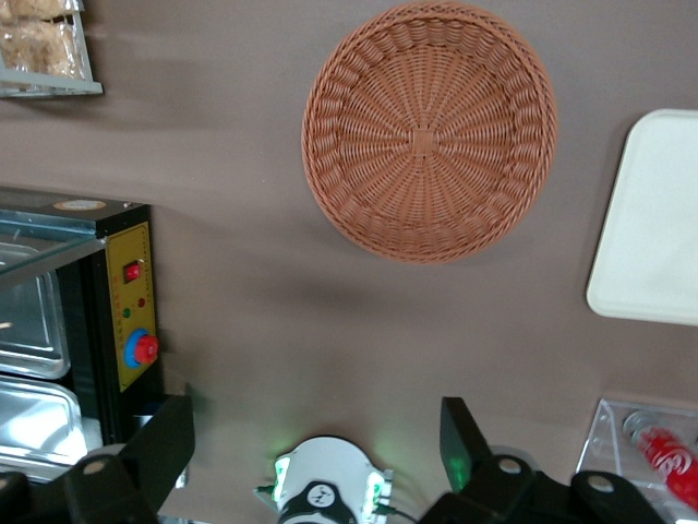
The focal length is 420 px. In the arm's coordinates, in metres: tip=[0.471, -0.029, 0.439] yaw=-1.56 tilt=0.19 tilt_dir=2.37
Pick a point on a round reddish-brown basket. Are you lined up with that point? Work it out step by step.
Round reddish-brown basket: at (430, 120)
Going straight down, the gripper lands at: (383, 212)
Gap right in the image ≈ 0.056 m
Gap up in the image ≈ 0.116 m
Image right, in the arm's axes = (cos(yaw), sin(yaw)) = (cos(-1.56), sin(-1.56)) = (0.011, -1.000)
Image up, in the arm's axes = (-sin(yaw), cos(yaw)) = (1.000, 0.011)
Move = gap right · image right + gap up · image up = 0.056 · (0.011, -1.000) + 0.116 · (1.000, 0.011) = (0.117, -0.055) m
Target = tip + move = (0.471, -0.029) + (0.117, -0.055) = (0.588, -0.084) m
Distance to move = √(0.117² + (-0.055)²) = 0.129 m
Lined up (within 0.02 m)? 0.129 ≥ 0.02, so no
